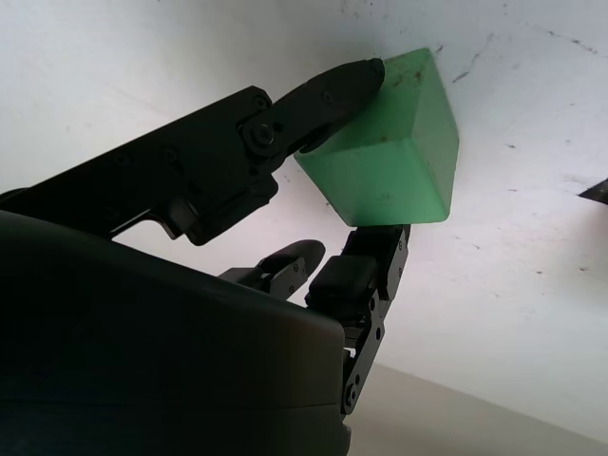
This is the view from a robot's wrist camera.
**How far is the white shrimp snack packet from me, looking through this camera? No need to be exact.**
I can't spot any white shrimp snack packet.

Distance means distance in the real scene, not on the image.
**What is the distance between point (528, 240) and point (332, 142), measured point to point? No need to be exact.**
0.16 m

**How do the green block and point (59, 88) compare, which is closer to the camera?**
the green block

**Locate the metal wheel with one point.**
I can't tell, because I don't see any metal wheel.

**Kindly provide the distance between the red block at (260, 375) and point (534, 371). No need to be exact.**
I don't see a red block.

